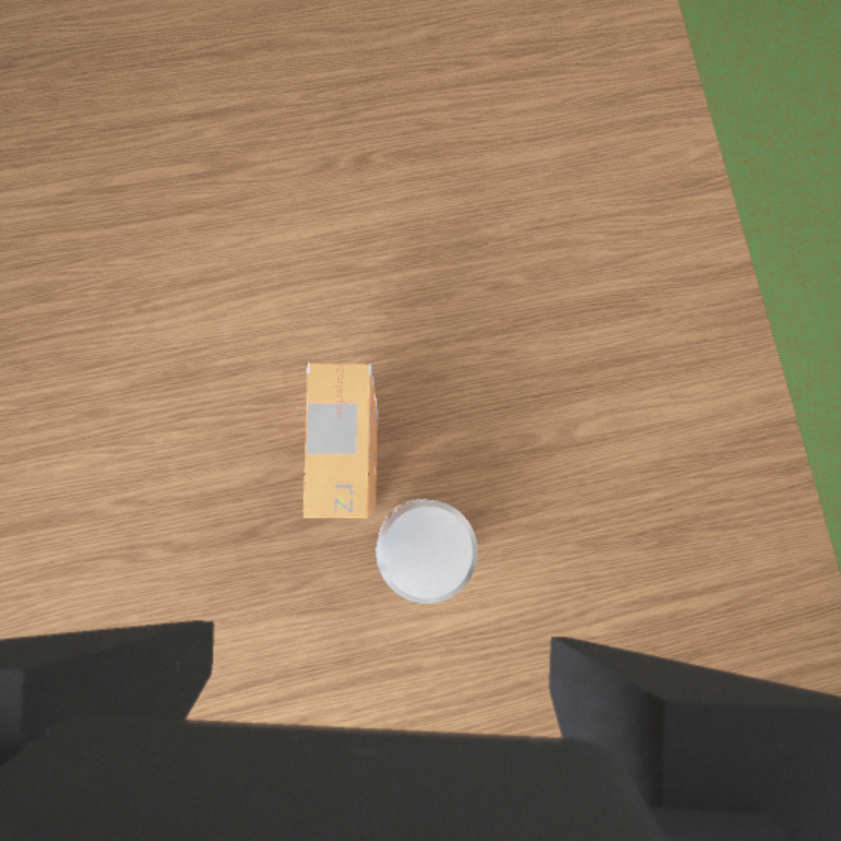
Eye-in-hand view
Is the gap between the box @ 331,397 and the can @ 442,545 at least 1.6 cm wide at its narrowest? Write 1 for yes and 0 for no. 0
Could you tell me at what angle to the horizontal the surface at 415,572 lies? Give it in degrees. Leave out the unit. 0
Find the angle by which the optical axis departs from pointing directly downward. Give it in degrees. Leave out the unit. 8
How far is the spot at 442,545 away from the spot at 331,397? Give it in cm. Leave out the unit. 12.7
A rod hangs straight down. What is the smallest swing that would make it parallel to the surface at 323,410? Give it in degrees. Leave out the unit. 90
